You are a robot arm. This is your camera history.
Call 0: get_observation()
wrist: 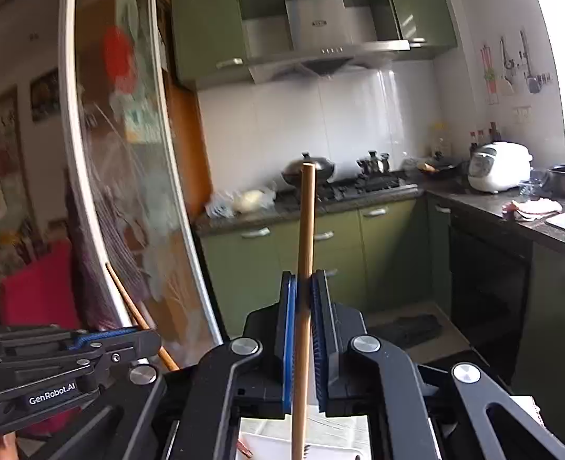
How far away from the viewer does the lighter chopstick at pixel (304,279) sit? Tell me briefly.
0.12 m from the camera.

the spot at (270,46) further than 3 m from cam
No.

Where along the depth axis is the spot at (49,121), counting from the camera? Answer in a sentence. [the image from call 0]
The spot at (49,121) sits about 2.08 m away.

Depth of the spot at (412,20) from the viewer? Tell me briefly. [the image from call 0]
Close to 1.53 m.

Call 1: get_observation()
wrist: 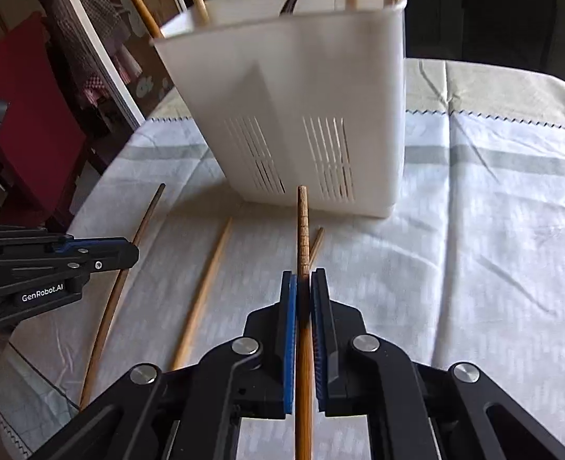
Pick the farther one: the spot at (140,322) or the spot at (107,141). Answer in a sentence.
The spot at (107,141) lies farther out.

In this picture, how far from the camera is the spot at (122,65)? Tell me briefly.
About 0.97 m.

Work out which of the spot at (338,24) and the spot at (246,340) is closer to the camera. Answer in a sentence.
The spot at (246,340) is closer to the camera.

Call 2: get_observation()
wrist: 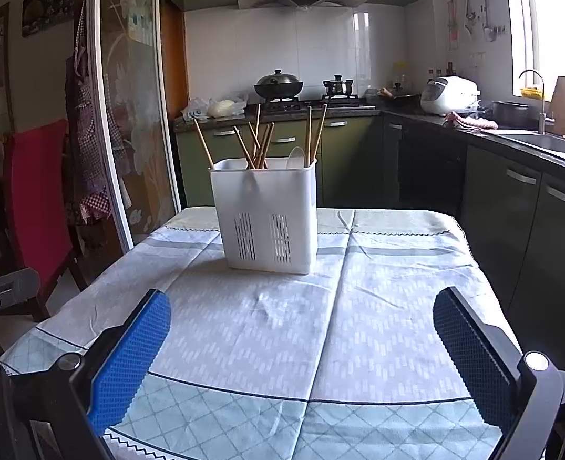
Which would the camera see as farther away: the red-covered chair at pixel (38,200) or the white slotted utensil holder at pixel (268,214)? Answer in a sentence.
It's the red-covered chair.

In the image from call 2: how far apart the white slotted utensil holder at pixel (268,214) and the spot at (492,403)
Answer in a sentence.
I get 0.38 m.

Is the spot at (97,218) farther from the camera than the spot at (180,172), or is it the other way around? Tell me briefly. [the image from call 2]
Looks like the spot at (180,172).

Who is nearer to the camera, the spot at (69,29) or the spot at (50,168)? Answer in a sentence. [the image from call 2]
The spot at (50,168) is the nearer one.

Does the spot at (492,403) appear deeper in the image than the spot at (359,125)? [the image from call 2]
No.

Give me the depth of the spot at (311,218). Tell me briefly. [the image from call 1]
Roughly 0.25 m.

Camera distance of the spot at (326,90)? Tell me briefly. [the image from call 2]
Maybe 2.03 m.

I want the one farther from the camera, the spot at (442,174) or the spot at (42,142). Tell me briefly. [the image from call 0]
the spot at (42,142)

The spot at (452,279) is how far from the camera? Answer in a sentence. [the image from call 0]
The depth is 1.48 m.

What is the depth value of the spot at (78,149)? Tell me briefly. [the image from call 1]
Maybe 1.04 m.

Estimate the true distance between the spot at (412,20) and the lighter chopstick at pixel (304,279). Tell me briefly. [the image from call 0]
Roughly 2.04 m.

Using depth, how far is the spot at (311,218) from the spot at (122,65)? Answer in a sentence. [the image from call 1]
I get 1.11 m.

